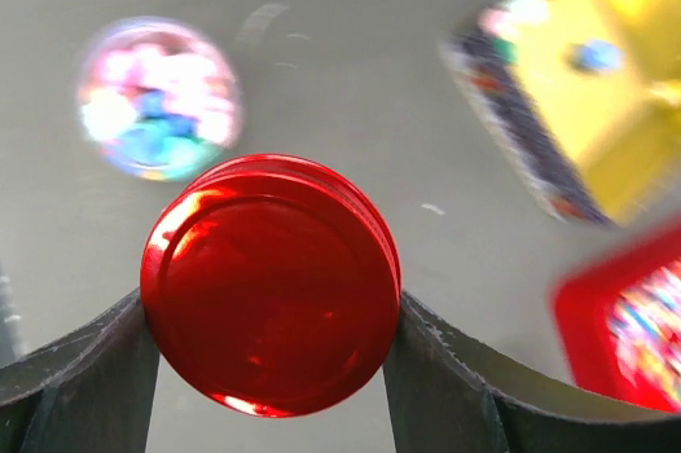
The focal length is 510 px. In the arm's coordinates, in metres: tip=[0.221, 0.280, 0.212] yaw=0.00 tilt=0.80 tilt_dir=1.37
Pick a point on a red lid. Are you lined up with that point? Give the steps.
Red lid: pixel (269, 285)
Going straight down, the gripper lands at: (273, 296)
Error right in the image: about -0.007 m
Error up in the image: about 0.010 m
Image right, in the arm's axes = (cos(yaw), sin(yaw)) = (cos(0.00), sin(0.00)) = (1.000, 0.000)
Image up, in the arm's axes = (-sin(yaw), cos(yaw)) = (0.000, 1.000)
Move = error right * image right + error up * image up = -0.007 * (1.000, 0.000) + 0.010 * (0.000, 1.000) = (-0.007, 0.010) m
Target = tip + move = (0.221, 0.280) + (-0.007, 0.010) = (0.214, 0.290) m
Length of the move = sqrt((-0.007)^2 + 0.010^2) = 0.012 m
Lined up (within 0.02 m)? 0.012 < 0.02, so yes
